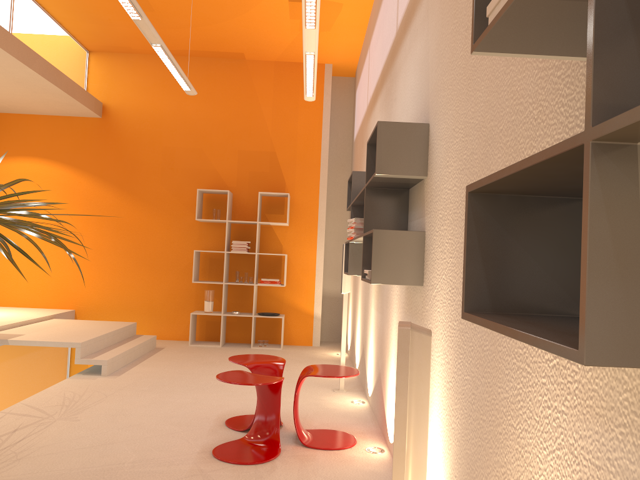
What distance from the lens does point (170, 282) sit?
7.44m

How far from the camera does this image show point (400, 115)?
11.8 ft

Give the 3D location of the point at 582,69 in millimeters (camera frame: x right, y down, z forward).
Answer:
(553, -359, 1170)

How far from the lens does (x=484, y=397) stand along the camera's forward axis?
5.57 feet

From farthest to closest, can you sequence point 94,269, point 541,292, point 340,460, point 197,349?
point 94,269, point 197,349, point 340,460, point 541,292

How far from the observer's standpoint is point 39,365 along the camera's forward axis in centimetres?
655

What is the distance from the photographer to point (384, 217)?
315cm

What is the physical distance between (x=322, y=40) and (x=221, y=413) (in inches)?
184

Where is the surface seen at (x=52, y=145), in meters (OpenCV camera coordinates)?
(-3.60, -1.28, 7.47)

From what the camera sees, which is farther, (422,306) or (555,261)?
(422,306)

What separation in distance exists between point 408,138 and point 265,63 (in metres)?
5.38

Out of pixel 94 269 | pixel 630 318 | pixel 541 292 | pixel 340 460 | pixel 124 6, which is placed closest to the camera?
pixel 630 318

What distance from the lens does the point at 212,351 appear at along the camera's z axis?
263 inches

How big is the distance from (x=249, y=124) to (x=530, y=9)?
22.5ft

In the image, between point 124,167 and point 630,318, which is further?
point 124,167

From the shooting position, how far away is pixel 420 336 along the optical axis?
51.7 inches

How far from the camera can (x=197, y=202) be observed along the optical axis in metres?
7.09

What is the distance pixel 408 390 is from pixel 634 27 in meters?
0.92

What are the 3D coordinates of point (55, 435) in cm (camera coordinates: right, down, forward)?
(-164, 121, 344)

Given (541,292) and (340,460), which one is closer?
(541,292)

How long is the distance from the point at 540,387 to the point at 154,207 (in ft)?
22.3

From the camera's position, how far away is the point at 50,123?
7.48m

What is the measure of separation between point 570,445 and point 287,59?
23.1ft
